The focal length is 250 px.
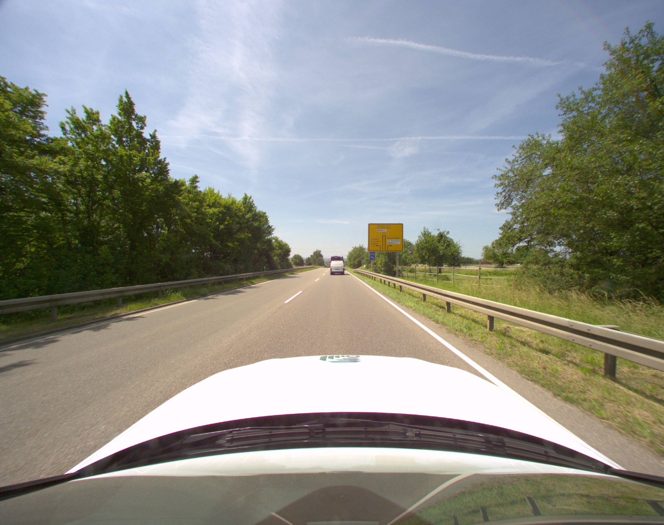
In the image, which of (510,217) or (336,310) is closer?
(336,310)

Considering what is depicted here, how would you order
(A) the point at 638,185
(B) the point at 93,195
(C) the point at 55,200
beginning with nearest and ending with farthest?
(A) the point at 638,185, (C) the point at 55,200, (B) the point at 93,195

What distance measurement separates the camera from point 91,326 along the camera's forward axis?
655 cm

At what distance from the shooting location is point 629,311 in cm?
468

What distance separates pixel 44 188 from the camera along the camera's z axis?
8344mm

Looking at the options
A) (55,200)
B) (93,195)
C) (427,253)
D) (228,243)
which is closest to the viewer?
(55,200)

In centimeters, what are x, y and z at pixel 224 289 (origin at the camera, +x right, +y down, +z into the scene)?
(-668, 164, 1481)

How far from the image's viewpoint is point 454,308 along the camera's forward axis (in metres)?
8.07

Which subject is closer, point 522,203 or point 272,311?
point 272,311

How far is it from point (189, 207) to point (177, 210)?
100 cm

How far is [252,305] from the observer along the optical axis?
946cm

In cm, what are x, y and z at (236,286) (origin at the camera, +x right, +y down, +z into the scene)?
(-647, 166, 1609)

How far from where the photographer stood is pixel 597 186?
627 cm

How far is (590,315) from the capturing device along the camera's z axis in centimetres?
540

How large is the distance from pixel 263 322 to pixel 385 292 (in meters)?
6.96

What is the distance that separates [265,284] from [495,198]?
608 inches

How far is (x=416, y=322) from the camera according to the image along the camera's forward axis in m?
6.26

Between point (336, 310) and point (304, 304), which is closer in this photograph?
point (336, 310)

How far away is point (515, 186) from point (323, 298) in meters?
8.01

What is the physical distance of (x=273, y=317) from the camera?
7.16m

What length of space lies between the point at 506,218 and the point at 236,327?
58.8ft

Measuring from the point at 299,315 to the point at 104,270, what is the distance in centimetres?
1009

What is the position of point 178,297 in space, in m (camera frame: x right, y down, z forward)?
(-6.65, 1.50, 10.45)
